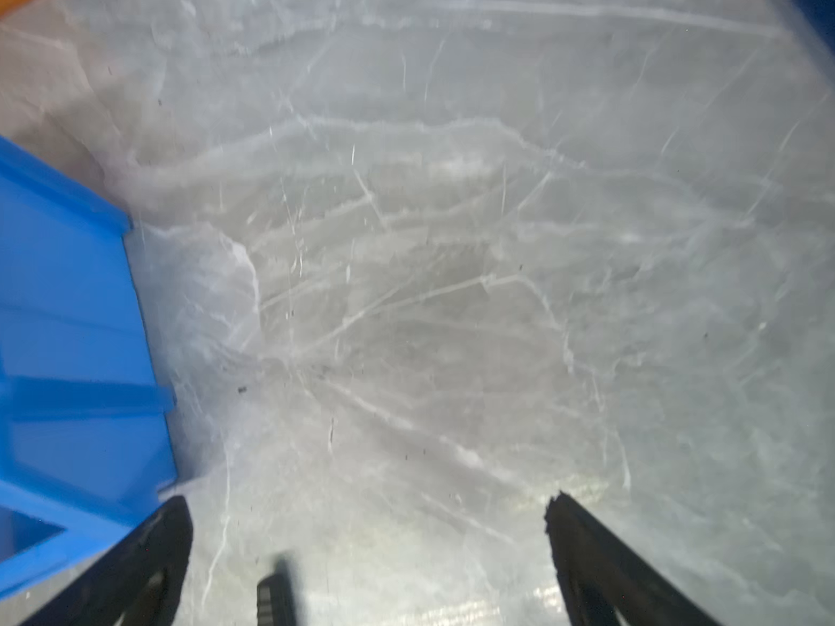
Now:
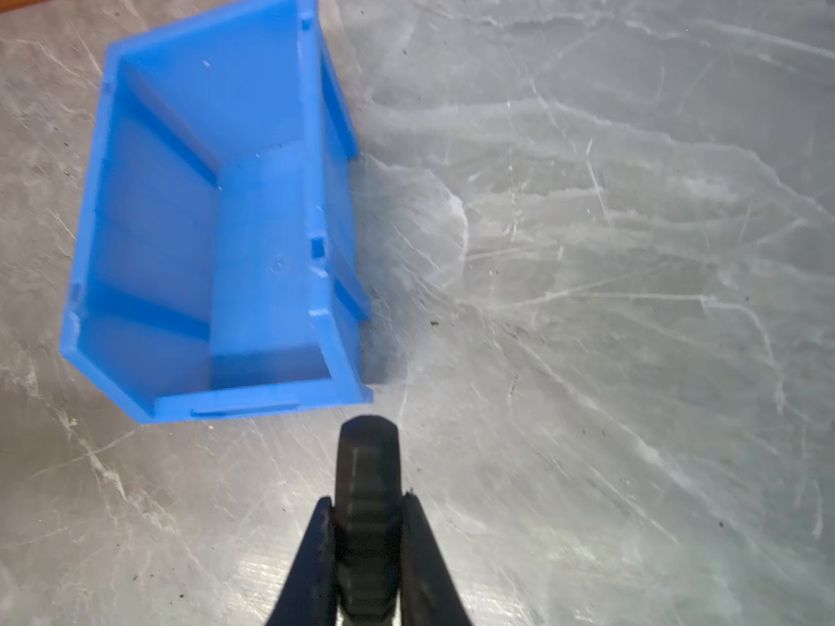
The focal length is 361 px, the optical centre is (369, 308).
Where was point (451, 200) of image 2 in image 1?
[235, 249]
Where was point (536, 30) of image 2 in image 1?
[281, 47]
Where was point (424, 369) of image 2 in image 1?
[241, 444]
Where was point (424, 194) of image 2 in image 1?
[207, 251]
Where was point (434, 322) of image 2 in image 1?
[242, 389]
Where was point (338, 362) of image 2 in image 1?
[59, 514]
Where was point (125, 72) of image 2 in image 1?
out of view
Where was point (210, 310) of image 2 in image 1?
hidden
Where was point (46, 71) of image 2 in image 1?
out of view
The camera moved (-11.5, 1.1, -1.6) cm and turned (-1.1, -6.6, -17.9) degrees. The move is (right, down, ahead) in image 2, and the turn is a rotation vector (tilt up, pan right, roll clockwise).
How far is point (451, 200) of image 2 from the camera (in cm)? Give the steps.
Match in image 1: (235, 249)
Lens distortion: small
With the camera's turn undone = (235, 249) rotated by (1.1, 6.6, 17.9) degrees = (304, 213)
Parallax in x = 304 - 451 = -147 px
Pixels from centre = 304 - 369 = -65 px
Depth = (focal length * move right - pixels from centre * move ahead) / parallax = (361 * (-11.5) - (-65) * (-1.6)) / (-147) = (-4151.5 - 104) / (-147) = -4255.5 / (-147) = 28.9 cm
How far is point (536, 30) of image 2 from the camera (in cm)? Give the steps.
Match in image 1: (281, 47)
Lens distortion: small, but non-square pixels can throw off triangulation
Depth ≈ 30.7 cm
